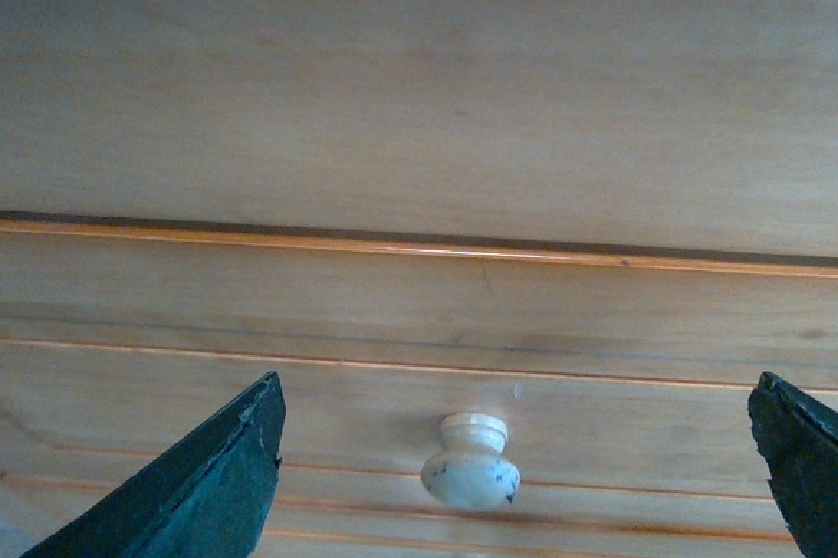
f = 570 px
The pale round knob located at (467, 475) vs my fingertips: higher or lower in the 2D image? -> lower
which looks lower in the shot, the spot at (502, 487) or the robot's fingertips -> the spot at (502, 487)
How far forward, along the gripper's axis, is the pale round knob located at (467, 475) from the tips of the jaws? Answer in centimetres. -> 2.1
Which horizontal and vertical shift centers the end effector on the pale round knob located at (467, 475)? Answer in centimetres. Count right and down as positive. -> [-0.6, 4.8]
